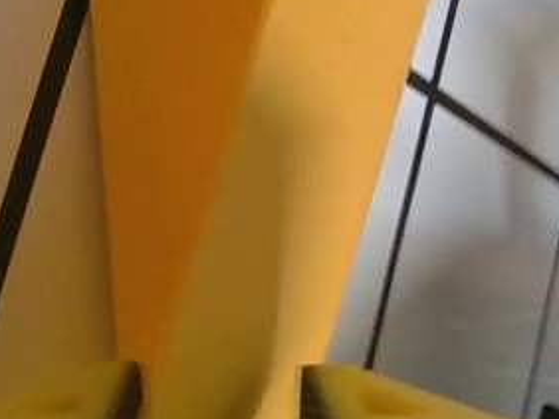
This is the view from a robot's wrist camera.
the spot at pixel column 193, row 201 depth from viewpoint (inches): 4.9
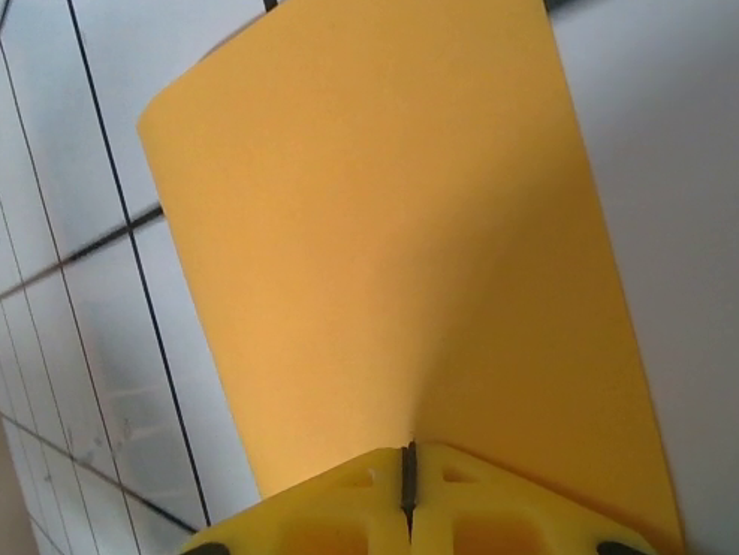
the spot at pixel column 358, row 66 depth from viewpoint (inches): 3.4
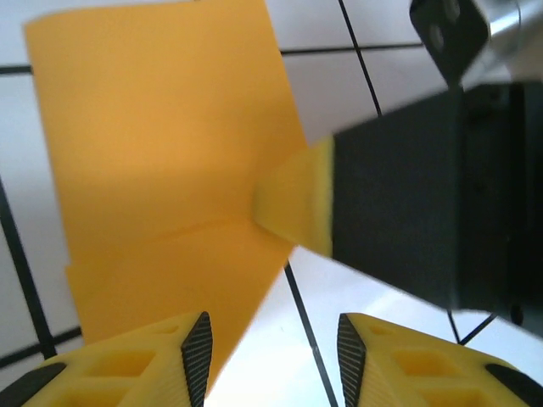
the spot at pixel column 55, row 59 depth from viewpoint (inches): 5.2
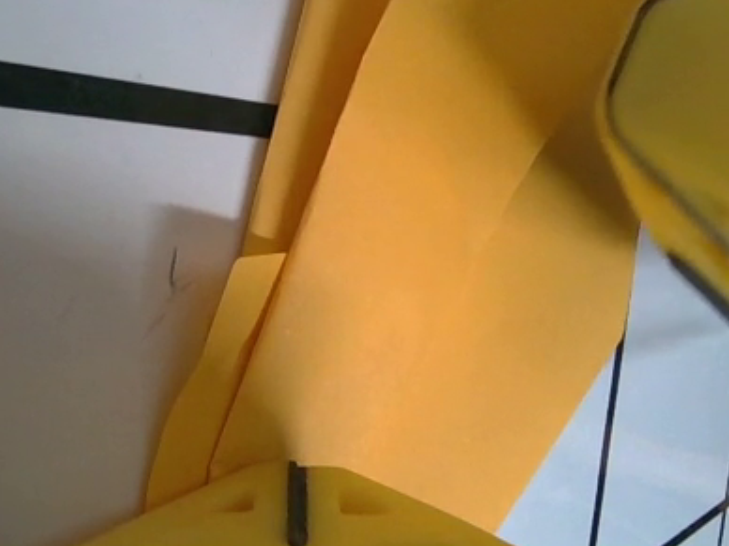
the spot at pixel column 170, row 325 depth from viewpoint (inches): 3.1
